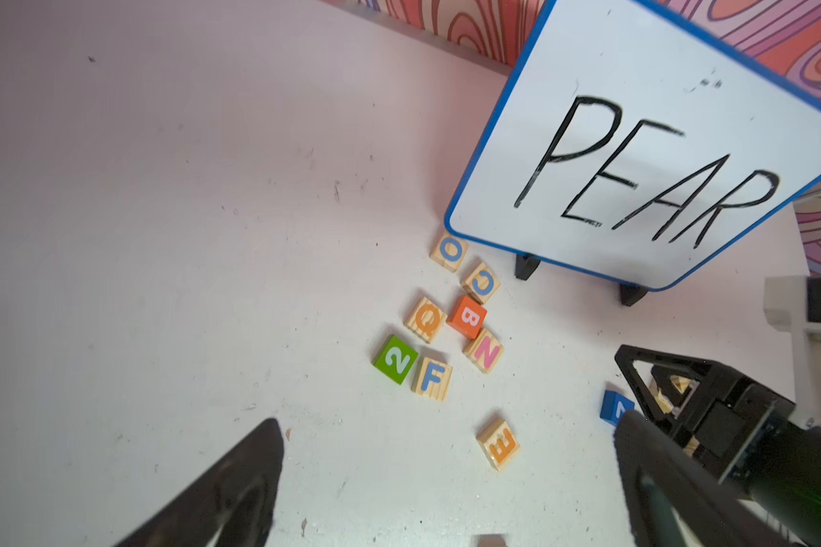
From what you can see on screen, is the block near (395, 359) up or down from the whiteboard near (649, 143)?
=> Down
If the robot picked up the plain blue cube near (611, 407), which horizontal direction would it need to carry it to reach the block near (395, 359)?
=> Left
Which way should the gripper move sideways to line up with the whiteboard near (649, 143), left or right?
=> Right
